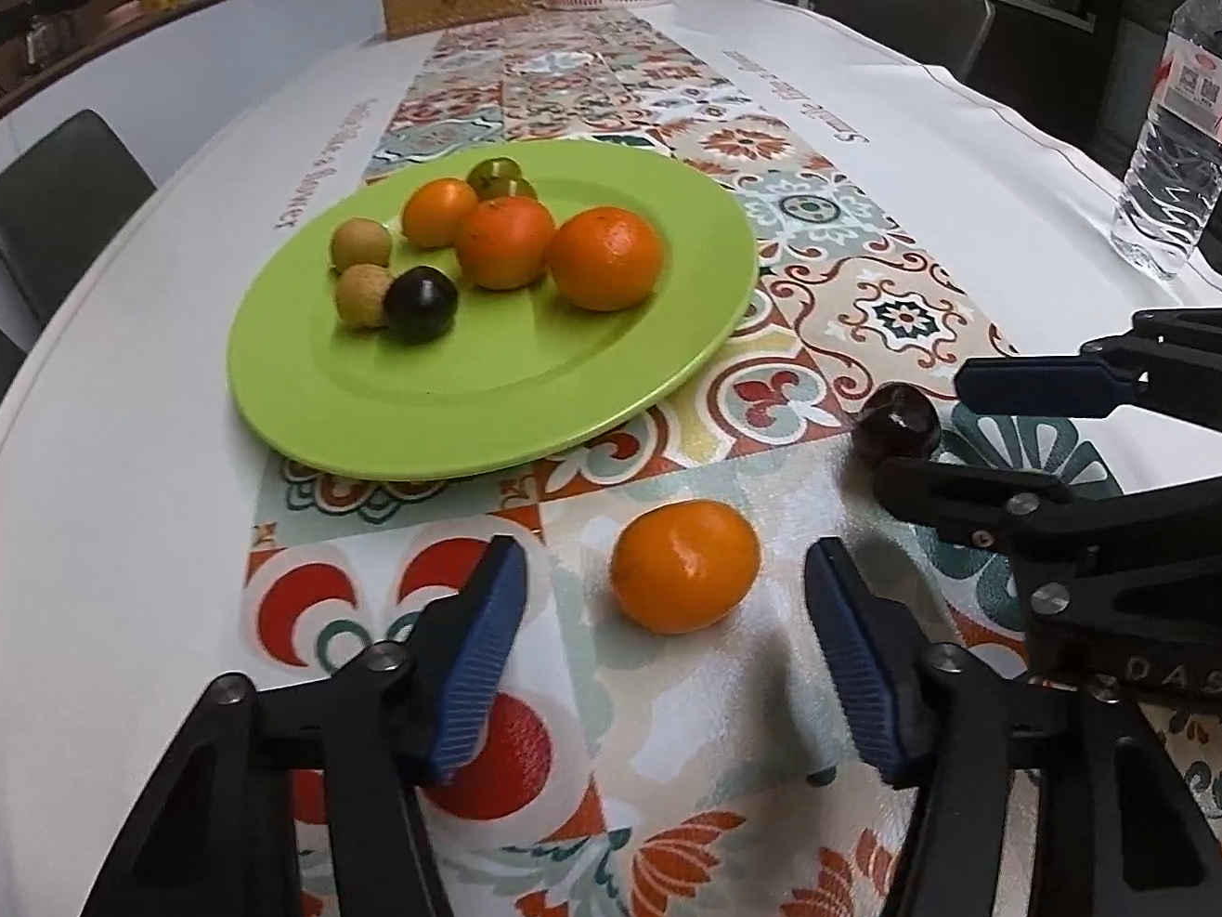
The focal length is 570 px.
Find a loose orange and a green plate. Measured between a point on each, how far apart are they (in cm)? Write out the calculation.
Loose orange: at (686, 567), depth ≈ 11.7 cm
Green plate: at (505, 412), depth ≈ 16.1 cm
Difference across the image ≈ 6.0 cm
Depth difference = 16.1 − 11.7 = 4.4 cm
Distance = √(difference across the image² + depth difference²) = √(6.0² + 4.4²) = 7.4 cm
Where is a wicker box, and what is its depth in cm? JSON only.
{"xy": [459, 3], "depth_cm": 72.3}
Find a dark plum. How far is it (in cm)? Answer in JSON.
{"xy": [900, 423], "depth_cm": 14.9}
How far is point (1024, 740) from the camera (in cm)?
6.0
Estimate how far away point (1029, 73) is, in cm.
164.5
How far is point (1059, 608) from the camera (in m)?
0.073
